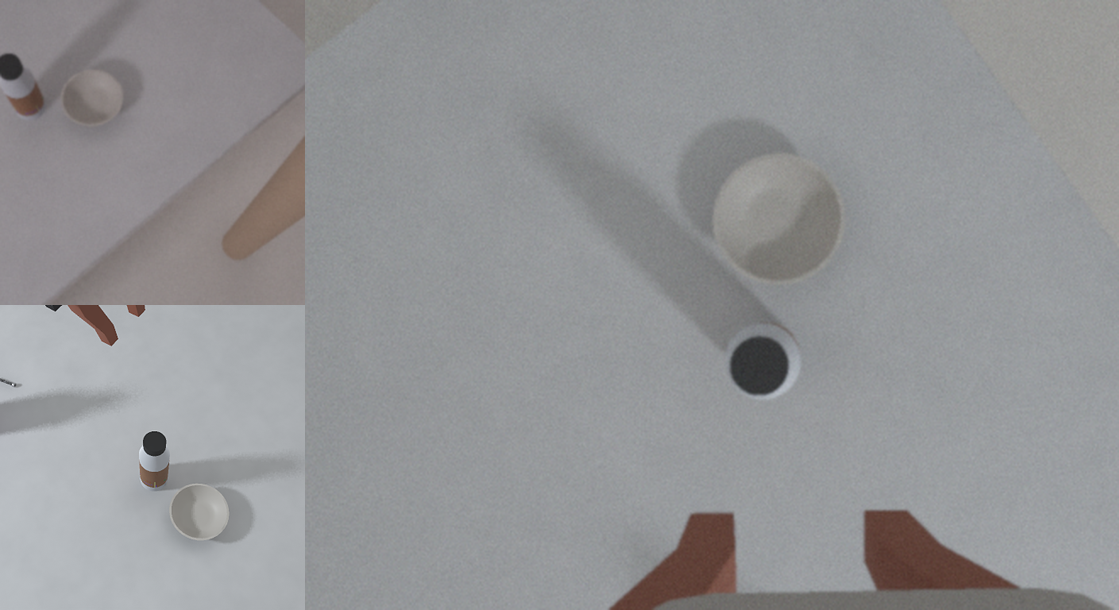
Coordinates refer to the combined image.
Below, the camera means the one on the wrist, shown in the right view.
Measured from the camera, the bottle at (763, 359) is 33.7 cm away.
From the bottle at (763, 359) to the spot at (647, 102) it is 22.5 cm.
The range from the camera to the spot at (907, 28) is 44.7 cm.
In this image, the depth of the spot at (714, 58) is roughly 46.2 cm.
Seen from the camera, the spot at (748, 217) lies at a depth of 45.4 cm.
